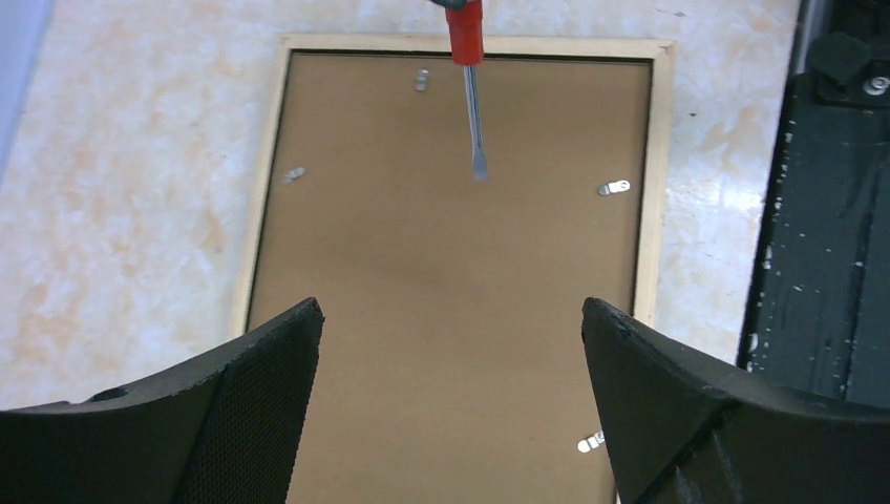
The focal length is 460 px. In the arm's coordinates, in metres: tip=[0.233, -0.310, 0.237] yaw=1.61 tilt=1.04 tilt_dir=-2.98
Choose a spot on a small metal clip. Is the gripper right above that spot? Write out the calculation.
Small metal clip: pixel (619, 186)
Spot straight below the gripper: (506, 318)
Error right in the picture ~ 0.091 m
Error up in the picture ~ 0.104 m
Picture right, in the arm's axes = (cos(yaw), sin(yaw)) = (cos(1.61), sin(1.61)) = (-0.039, 0.999)
Picture up, in the arm's axes = (-sin(yaw), cos(yaw)) = (-0.999, -0.039)
Move = error right * picture right + error up * picture up = 0.091 * (-0.039, 0.999) + 0.104 * (-0.999, -0.039) = (-0.107, 0.087) m
Goal = tip + move = (0.233, -0.310) + (-0.107, 0.087) = (0.126, -0.223) m
Length of the move = sqrt((-0.107)**2 + 0.087**2) = 0.138 m
Lined up (within 0.02 m)? 0.138 >= 0.02, so no
